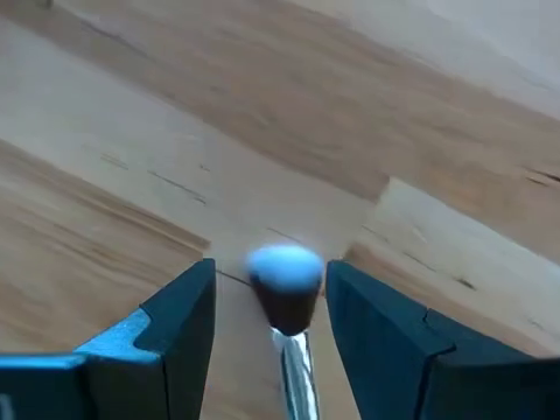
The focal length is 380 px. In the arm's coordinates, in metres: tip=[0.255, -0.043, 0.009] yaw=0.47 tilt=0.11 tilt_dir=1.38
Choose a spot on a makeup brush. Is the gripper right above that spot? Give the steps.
Makeup brush: at (285, 266)
Where the gripper would land: (273, 268)
Offset right in the image ≈ 0.004 m
Offset up in the image ≈ 0.000 m
Image right, in the arm's axes = (cos(yaw), sin(yaw)) = (cos(0.47), sin(0.47)) = (0.892, 0.453)
Image up, in the arm's axes = (-sin(yaw), cos(yaw)) = (-0.453, 0.892)
Move = offset right × image right + offset up × image up = 0.004 × (0.892, 0.453) + 0.000 × (-0.453, 0.892) = (0.004, 0.002) m
Target = tip + move = (0.255, -0.043) + (0.004, 0.002) = (0.259, -0.041) m
Distance to move = √(0.004² + 0.002²) = 0.004 m
Lined up (within 0.02 m)? 0.004 < 0.02, so yes
